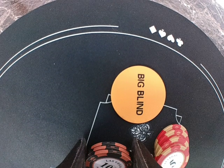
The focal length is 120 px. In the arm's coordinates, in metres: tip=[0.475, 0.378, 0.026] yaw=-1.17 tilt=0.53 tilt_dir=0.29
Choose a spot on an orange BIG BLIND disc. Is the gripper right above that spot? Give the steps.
Orange BIG BLIND disc: pixel (138, 94)
Going straight down, the gripper lands at: (109, 144)
Gap right in the picture: about 0.024 m
Gap up in the picture: about 0.044 m
Picture right, in the arm's axes = (cos(yaw), sin(yaw)) = (cos(-1.17), sin(-1.17)) = (0.390, -0.921)
Picture up, in the arm's axes = (-sin(yaw), cos(yaw)) = (0.921, 0.390)
Move = gap right * picture right + gap up * picture up = 0.024 * (0.390, -0.921) + 0.044 * (0.921, 0.390) = (0.050, -0.005) m
New position = tip + move = (0.475, 0.378) + (0.050, -0.005) = (0.525, 0.373) m
Length of the move = sqrt(0.050^2 + (-0.005)^2) = 0.050 m
Lined up (within 0.02 m)? 0.050 >= 0.02, so no
